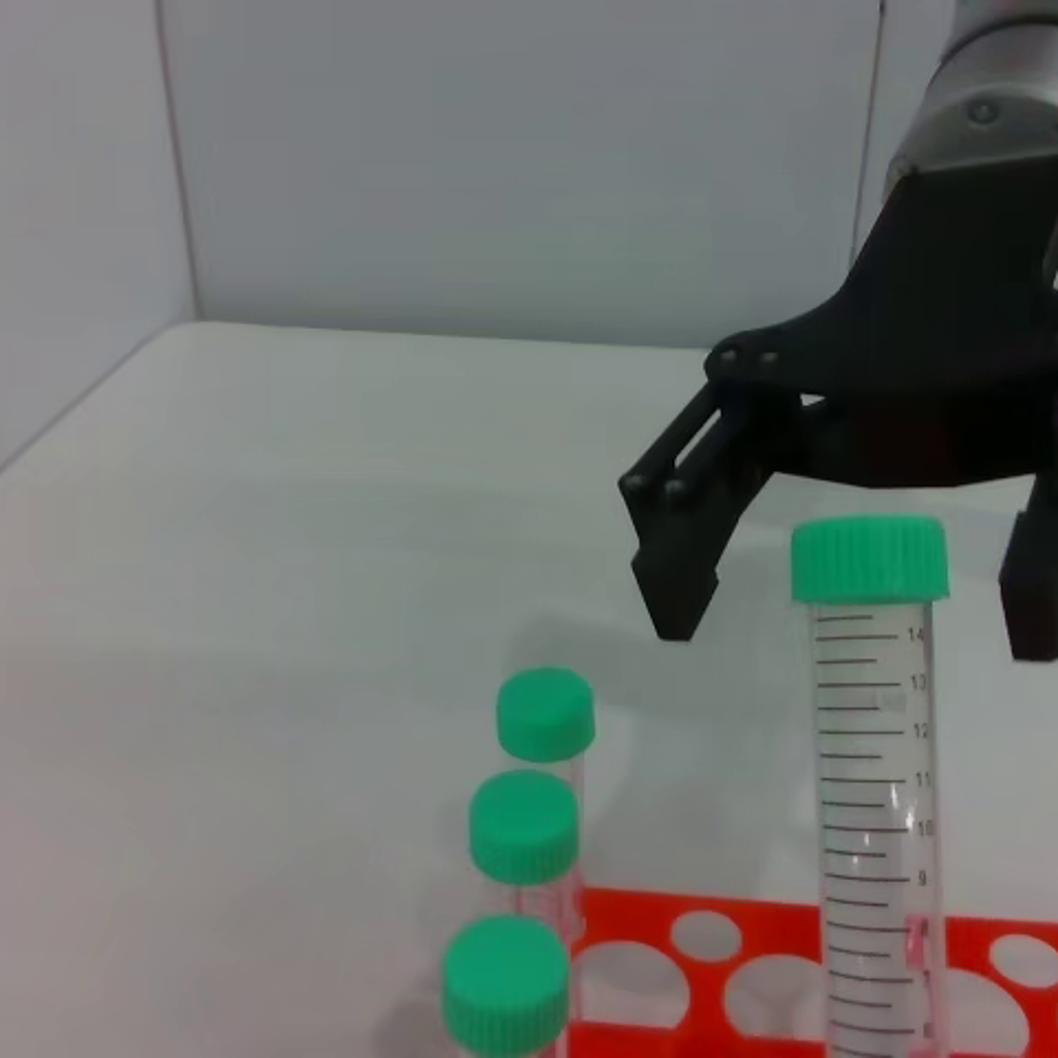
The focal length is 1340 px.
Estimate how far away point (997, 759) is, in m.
0.45
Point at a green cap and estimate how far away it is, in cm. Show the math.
Location: (505, 968)
Edge pixels: (444, 987), (567, 987)
Size in pixels = 567 − 444 = 123 px
Real size ≈ 1.9 cm
Depth = focal length × real size / size in pixels = 1340 × 1.9 / 123 = 20.7 cm
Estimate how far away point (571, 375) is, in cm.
73.5
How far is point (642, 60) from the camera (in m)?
0.71
